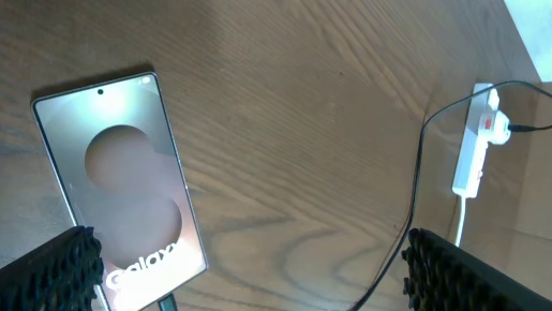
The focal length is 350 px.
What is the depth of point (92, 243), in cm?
9.2
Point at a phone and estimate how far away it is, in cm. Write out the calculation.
Location: (102, 120)
Edge pixels: (68, 211), (183, 179)
Size in pixels = sqrt((183 - 68)^2 + (211 - 179)^2) = 119 px
True size: about 7.8 cm
Distance = focal length * true size / size in pixels = 350 * 7.8 / 119 = 22.9 cm
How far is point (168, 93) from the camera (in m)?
0.256
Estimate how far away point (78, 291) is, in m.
0.084
